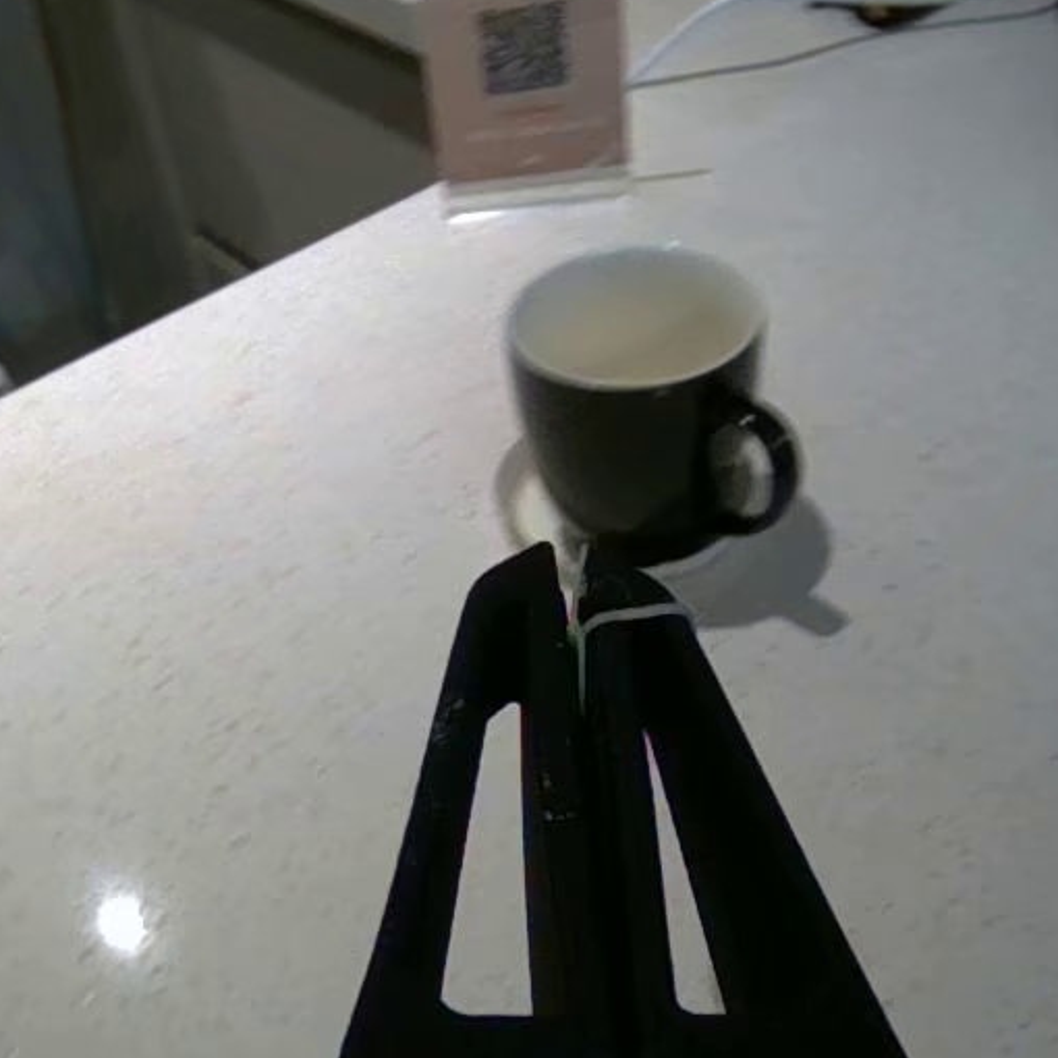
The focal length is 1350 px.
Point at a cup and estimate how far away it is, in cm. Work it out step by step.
Pixel: (639, 320)
Edge pixels: (616, 249), (686, 554)
Span in pixels = sqrt((686 - 616)^2 + (554 - 249)^2) = 313 px
True span: about 11.7 cm
Distance = focal length * true span / span in pixels = 1350 * 11.7 / 313 = 50.5 cm
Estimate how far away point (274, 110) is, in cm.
121.5
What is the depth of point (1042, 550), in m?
0.504
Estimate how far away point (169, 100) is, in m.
1.396
